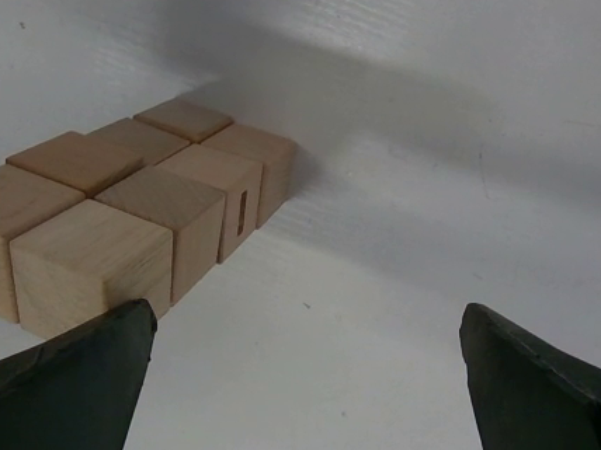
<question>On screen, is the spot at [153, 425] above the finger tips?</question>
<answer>No.</answer>
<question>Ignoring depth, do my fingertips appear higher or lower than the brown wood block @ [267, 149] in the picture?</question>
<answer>The fingertips are lower in the picture.</answer>
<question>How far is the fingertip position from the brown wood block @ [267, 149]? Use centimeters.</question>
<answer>The brown wood block @ [267, 149] is 9.1 centimeters away.</answer>
